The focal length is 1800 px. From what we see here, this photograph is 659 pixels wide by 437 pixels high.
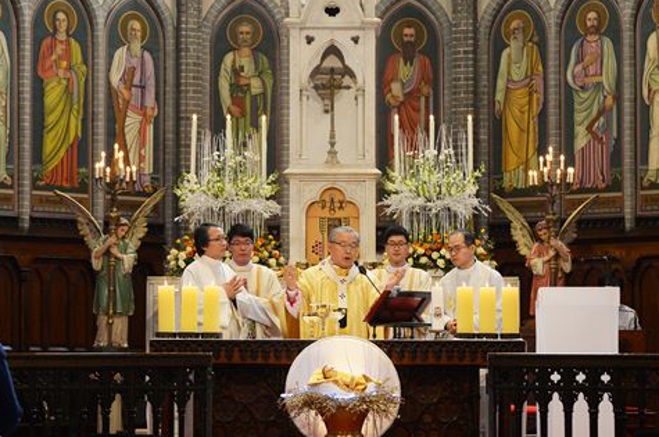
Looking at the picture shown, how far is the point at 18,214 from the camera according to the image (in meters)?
23.4

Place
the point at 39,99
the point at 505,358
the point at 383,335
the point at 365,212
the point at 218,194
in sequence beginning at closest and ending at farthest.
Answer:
the point at 505,358 < the point at 383,335 < the point at 365,212 < the point at 218,194 < the point at 39,99

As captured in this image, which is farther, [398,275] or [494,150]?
[494,150]

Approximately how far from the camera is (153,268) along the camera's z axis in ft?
79.6

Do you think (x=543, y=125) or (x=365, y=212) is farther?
(x=543, y=125)

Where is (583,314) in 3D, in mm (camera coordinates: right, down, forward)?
(1696, 639, 12036)

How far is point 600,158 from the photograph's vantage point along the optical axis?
24.0 m

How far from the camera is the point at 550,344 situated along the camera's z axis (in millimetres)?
12035

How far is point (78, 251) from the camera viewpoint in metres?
23.7

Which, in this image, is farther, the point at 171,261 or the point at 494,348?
the point at 171,261

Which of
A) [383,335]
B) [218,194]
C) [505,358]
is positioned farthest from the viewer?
[218,194]

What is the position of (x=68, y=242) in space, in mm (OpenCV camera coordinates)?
(-3421, 309, 23666)

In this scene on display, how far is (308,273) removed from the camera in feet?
45.3

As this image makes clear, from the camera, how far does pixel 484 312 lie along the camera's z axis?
12733 mm

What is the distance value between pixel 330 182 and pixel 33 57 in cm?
869

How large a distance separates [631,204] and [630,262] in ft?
2.54

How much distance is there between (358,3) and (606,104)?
7.91m

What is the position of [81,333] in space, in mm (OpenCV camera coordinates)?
(-3244, 1504, 23562)

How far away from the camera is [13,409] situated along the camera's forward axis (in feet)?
24.0

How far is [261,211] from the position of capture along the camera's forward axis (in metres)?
20.0

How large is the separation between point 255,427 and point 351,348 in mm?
1067

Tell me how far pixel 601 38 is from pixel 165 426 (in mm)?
14204

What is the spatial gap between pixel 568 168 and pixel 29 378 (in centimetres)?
1263
